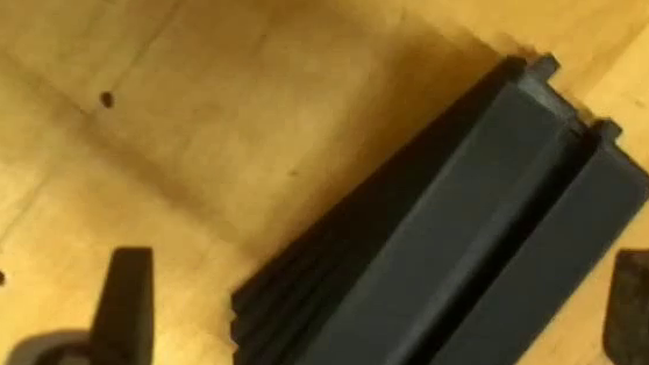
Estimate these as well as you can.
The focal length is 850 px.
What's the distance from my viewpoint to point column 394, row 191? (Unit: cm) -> 32.1
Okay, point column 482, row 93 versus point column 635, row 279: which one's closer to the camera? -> point column 635, row 279
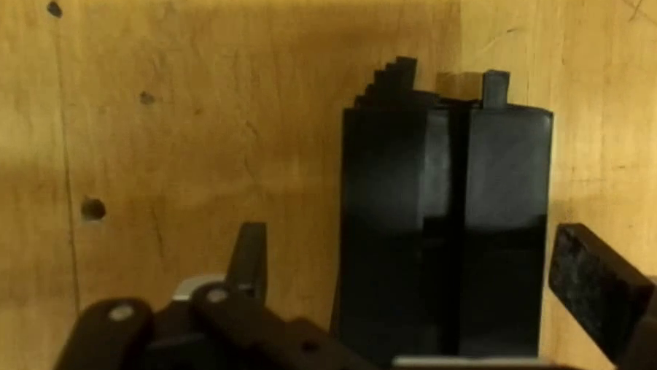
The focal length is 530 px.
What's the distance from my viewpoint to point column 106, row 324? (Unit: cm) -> 10.2
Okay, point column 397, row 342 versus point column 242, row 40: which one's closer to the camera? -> point column 397, row 342
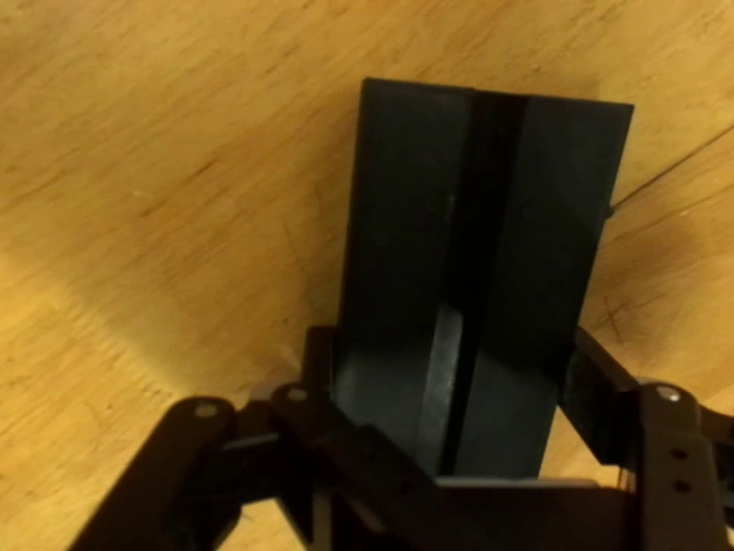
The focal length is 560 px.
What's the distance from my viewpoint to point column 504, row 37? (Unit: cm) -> 14.7
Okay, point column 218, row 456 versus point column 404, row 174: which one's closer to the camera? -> point column 218, row 456
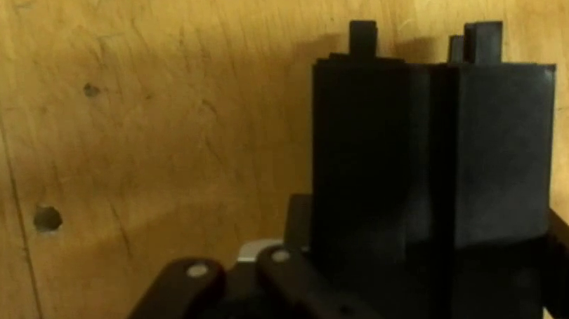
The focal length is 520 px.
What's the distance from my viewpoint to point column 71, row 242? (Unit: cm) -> 19.3
